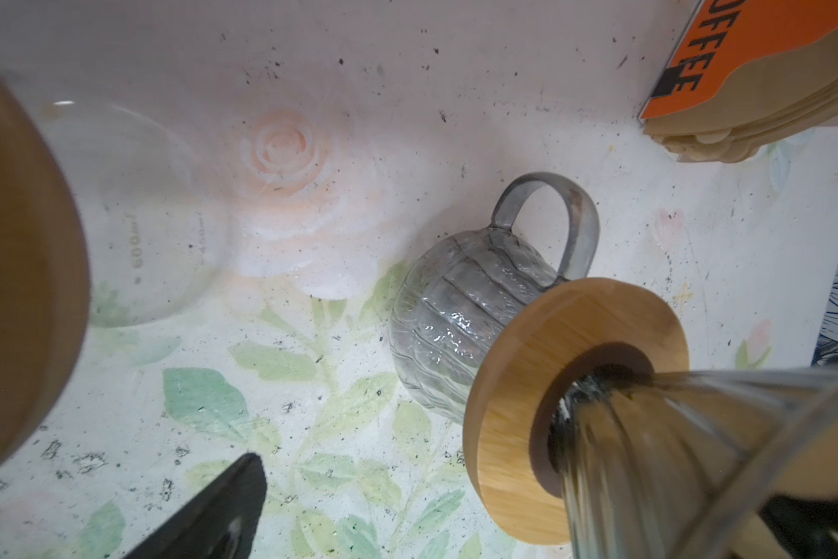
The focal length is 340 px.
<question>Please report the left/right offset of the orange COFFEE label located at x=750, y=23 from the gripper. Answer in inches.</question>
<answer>Right 7.5 in</answer>
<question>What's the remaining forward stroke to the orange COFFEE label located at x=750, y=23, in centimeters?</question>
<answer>17.9 cm</answer>
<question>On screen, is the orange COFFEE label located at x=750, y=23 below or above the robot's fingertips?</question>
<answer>Above</answer>
